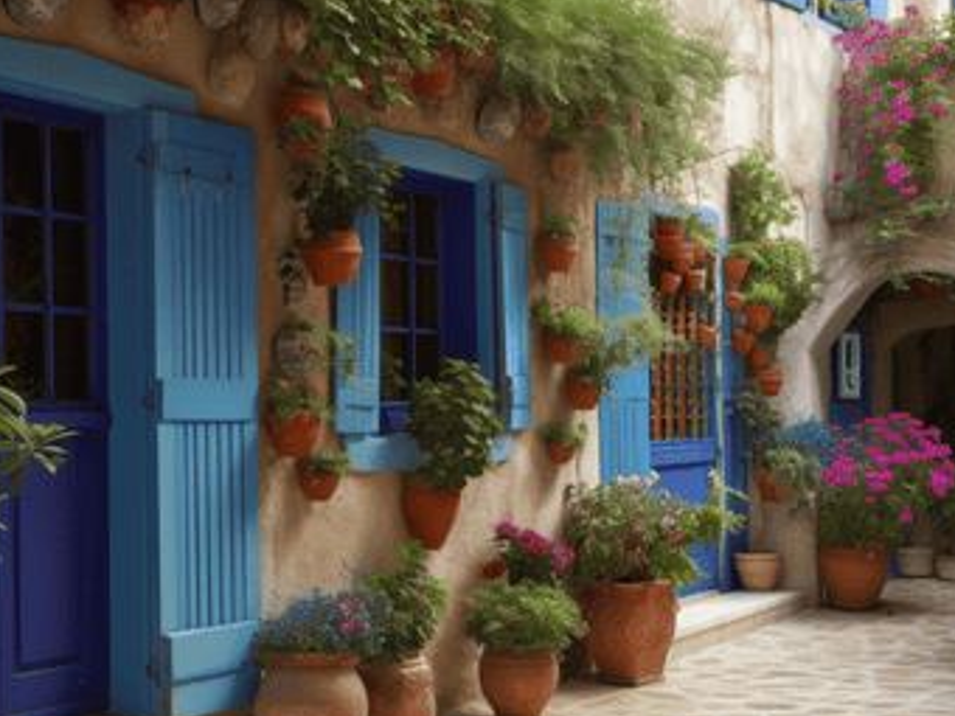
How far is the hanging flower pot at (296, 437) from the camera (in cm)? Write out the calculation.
Opposite edges: (269, 428), (323, 428)
Actual span ≈ 24.0 cm
Span in the image = 323 - 269 = 54 px
Focal length ≈ 1240 px
Distance from the camera = focal length × actual span / span in the image = 1240 × 24.0 / 54 = 551.1 cm
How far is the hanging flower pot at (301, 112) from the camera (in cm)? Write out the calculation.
Opposite edges: (302, 85), (302, 163)
Actual span ≈ 34.3 cm
Span in the image = 163 - 85 = 78 px
Distance from the camera = focal length × actual span / span in the image = 1240 × 34.3 / 78 = 545.3 cm
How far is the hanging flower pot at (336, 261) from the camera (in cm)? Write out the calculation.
Opposite edges: (302, 257), (362, 257)
Actual span ≈ 26.7 cm
Span in the image = 362 - 302 = 60 px
Distance from the camera = focal length × actual span / span in the image = 1240 × 26.7 / 60 = 551.8 cm
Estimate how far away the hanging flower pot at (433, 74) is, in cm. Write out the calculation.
Opposite edges: (434, 51), (433, 100)
Actual span ≈ 23.6 cm
Span in the image = √((434 - 433)² + (100 - 51)²) = 49 px
Distance from the camera = focal length × actual span / span in the image = 1240 × 23.6 / 49 = 597.2 cm
